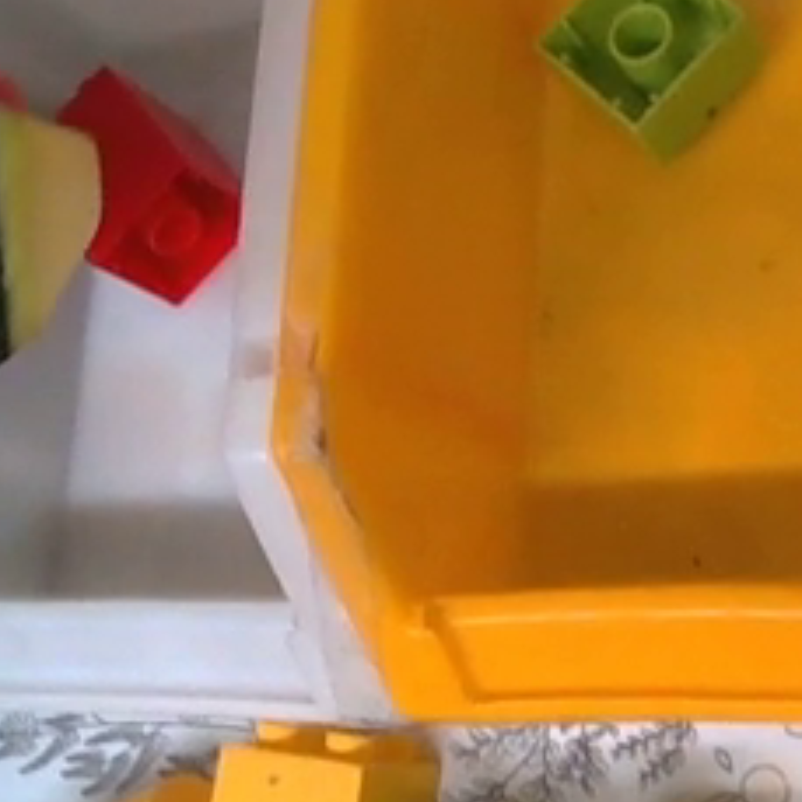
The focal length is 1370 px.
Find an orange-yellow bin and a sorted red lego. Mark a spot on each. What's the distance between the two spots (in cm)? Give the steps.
Orange-yellow bin: at (716, 432), depth ≈ 26.9 cm
Sorted red lego: at (173, 187), depth ≈ 30.3 cm
Difference in the image plane ≈ 12.9 cm
Depth difference = 30.3 - 26.9 = 3.4 cm
Straight-line distance = √(difference in the image plane² + depth difference²) = √(12.9² + 3.4²) = 13.3 cm
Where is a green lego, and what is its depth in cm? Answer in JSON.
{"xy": [653, 40], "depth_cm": 28.1}
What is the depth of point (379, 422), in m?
0.227
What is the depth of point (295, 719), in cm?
26.1
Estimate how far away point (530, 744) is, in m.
0.271
